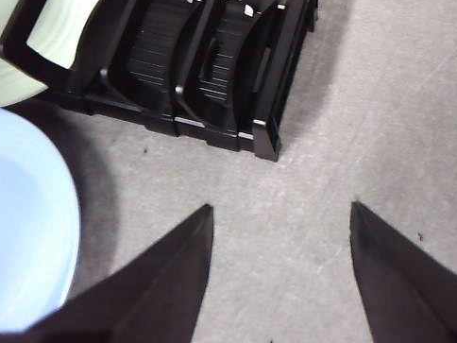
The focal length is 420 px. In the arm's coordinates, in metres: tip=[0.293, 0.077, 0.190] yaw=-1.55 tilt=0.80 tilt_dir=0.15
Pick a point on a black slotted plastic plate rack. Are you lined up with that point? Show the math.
Black slotted plastic plate rack: at (174, 57)
Where the gripper would land if it went straight down: (310, 265)
Error right in the image ≈ -0.089 m
Error up in the image ≈ 0.133 m
Image right, in the arm's axes = (cos(yaw), sin(yaw)) = (cos(-1.55), sin(-1.55)) = (0.021, -1.000)
Image up, in the arm's axes = (-sin(yaw), cos(yaw)) = (1.000, 0.021)
Move = error right · image right + error up · image up = -0.089 · (0.021, -1.000) + 0.133 · (1.000, 0.021) = (0.131, 0.092) m
Target = tip + move = (0.293, 0.077) + (0.131, 0.092) = (0.424, 0.169) m
Distance to move = √(0.131² + 0.092²) = 0.160 m
Lined up (within 0.02 m)? 0.160 ≥ 0.02, so no
